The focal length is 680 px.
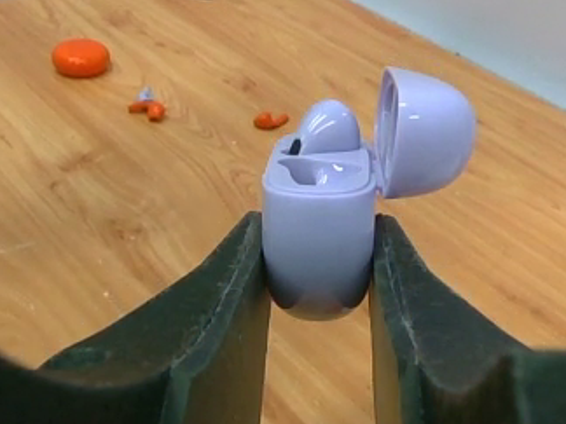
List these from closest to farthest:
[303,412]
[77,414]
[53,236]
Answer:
[77,414] < [303,412] < [53,236]

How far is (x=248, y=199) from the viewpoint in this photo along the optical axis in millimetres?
496

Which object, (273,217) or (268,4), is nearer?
(273,217)

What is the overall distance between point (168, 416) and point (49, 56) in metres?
0.635

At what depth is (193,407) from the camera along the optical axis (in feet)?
0.241

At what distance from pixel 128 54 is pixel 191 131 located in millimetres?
150

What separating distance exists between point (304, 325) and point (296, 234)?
0.297 m

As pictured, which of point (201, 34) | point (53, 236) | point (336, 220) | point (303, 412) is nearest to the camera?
point (336, 220)

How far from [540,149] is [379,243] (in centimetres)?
51.0

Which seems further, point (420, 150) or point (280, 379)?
point (280, 379)

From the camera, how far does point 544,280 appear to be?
0.452m

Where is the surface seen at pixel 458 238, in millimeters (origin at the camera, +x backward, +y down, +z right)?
(-479, 19, 126)

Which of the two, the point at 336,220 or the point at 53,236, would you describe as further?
the point at 53,236

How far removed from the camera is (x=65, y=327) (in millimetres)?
396

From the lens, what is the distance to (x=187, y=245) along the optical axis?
1.493 feet

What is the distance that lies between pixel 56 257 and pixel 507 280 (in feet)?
0.951

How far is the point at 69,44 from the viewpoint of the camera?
2.030 feet

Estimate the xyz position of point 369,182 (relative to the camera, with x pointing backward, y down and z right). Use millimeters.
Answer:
(-120, -5, 15)

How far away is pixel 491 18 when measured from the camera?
0.705 meters

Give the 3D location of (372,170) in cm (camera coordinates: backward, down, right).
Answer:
(-12.6, -0.8, 1.7)

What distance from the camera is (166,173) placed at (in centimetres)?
51.4

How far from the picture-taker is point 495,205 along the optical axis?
51.5 centimetres

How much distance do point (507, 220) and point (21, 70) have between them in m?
0.437
